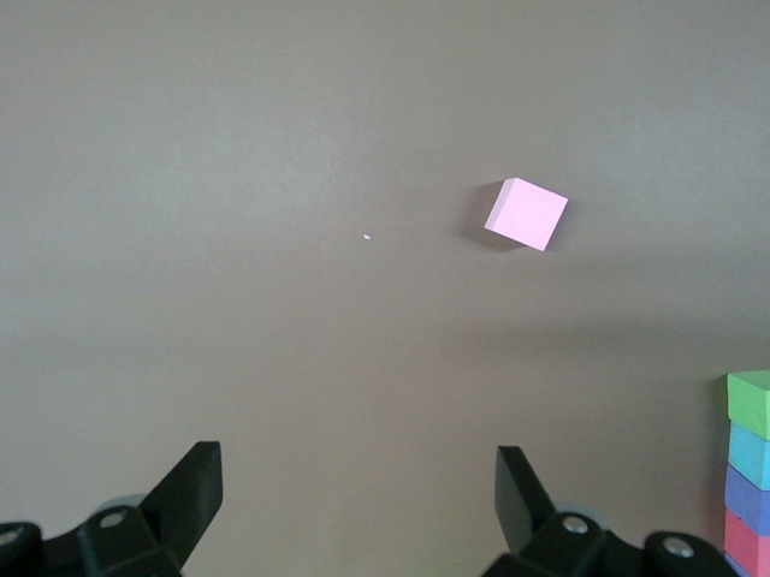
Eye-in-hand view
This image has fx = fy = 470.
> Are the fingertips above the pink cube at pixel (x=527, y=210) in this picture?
No.
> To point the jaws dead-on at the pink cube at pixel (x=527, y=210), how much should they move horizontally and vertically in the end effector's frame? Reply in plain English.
To line the gripper up with the pink cube at pixel (x=527, y=210) in its own frame, it should move 15 cm right and 12 cm up.
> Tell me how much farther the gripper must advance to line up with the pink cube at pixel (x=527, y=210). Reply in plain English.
The pink cube at pixel (x=527, y=210) lies ahead of the gripper tips, along the gripper axis, by 33 cm.
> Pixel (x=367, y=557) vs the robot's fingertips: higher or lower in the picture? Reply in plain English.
Pixel (x=367, y=557) is lower in the picture.
